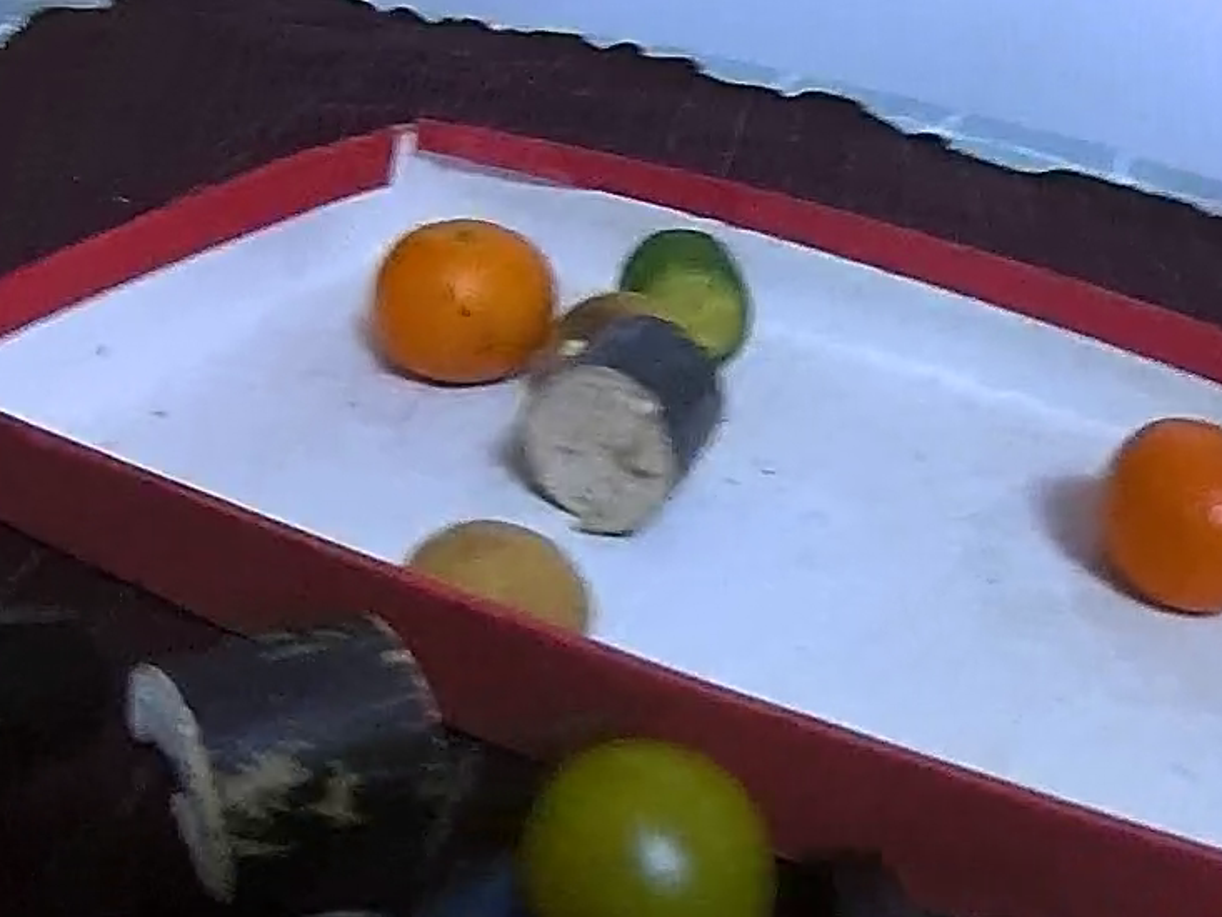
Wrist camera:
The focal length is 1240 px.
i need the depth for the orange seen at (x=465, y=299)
26.6 centimetres
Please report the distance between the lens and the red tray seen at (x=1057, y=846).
14.4 centimetres
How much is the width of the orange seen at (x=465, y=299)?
4.2 centimetres
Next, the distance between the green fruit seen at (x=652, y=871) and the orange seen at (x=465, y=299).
17.4 centimetres
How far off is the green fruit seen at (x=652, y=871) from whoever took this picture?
12.5 centimetres
